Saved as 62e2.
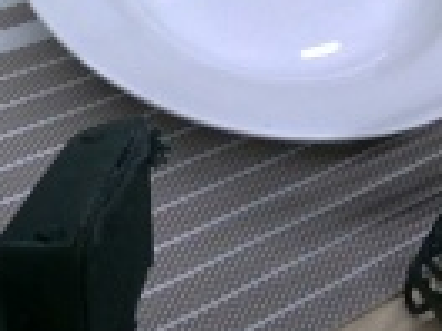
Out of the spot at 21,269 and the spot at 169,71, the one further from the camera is the spot at 169,71.
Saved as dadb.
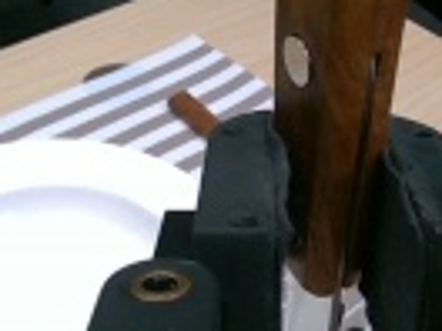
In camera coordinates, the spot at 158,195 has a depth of 399 mm.
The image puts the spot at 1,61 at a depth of 532 mm.
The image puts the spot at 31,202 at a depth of 403 mm.
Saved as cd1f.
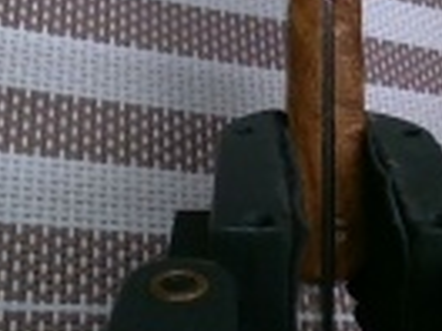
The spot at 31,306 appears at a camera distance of 105 mm.
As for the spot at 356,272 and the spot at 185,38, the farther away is the spot at 185,38.
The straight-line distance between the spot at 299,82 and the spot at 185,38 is 45 mm.
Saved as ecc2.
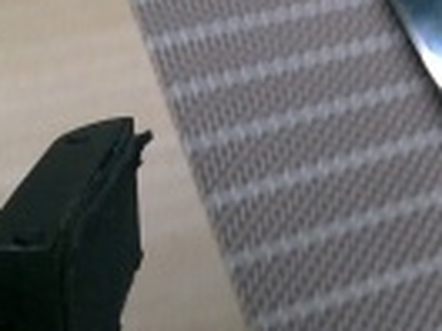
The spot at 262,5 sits 165 mm from the camera.
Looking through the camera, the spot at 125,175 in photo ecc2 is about 93 mm away.
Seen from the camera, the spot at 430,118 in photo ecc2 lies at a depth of 156 mm.
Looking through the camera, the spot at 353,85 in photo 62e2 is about 260 mm away.
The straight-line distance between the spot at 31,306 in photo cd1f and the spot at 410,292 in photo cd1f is 56 mm.
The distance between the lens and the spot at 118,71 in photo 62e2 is 240 mm.
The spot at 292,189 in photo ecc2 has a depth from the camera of 147 mm.
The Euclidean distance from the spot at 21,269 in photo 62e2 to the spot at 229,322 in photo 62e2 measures 164 mm.
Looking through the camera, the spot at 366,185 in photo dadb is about 93 mm away.
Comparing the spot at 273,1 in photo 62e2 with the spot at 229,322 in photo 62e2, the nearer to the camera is the spot at 229,322 in photo 62e2.
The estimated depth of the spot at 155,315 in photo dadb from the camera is 66 mm.
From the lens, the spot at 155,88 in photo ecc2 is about 154 mm away.
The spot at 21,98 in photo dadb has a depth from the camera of 502 mm.
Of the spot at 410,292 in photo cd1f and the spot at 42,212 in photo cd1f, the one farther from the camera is the spot at 42,212 in photo cd1f.
